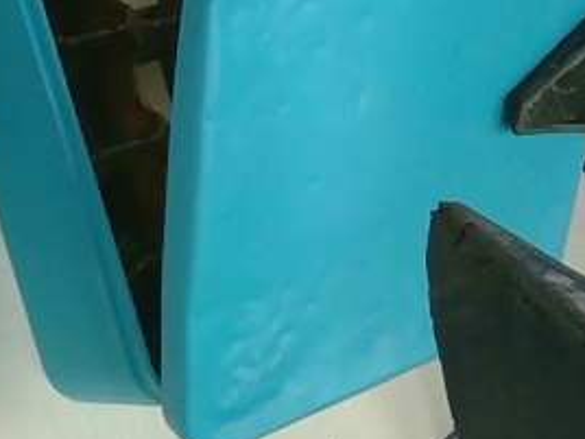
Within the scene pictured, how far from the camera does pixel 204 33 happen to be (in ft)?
0.750

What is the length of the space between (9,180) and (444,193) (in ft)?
0.503

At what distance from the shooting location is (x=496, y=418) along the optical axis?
12.2cm

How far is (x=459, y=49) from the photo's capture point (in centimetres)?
29.5

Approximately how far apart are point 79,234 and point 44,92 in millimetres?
50

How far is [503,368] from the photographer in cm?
12.0

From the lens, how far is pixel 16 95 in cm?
32.0

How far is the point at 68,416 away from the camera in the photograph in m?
0.362

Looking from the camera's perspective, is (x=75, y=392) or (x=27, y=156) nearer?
(x=27, y=156)

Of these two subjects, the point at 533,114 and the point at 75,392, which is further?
the point at 75,392

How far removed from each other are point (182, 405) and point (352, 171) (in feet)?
0.282

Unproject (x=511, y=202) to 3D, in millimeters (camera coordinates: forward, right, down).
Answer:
(353, 78, -8)

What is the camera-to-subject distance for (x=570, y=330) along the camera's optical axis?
0.099m

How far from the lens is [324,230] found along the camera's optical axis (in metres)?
0.288

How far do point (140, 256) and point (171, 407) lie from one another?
6.7cm

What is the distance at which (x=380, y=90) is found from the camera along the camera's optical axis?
0.917 feet

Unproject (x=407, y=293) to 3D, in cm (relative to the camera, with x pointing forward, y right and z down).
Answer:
(32.9, 3.7, 2.4)

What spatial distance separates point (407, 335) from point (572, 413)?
0.239 meters

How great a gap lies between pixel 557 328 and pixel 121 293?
236mm

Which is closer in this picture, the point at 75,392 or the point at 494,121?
the point at 494,121

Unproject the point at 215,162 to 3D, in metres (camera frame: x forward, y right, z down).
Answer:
(0.248, -0.021, -0.015)
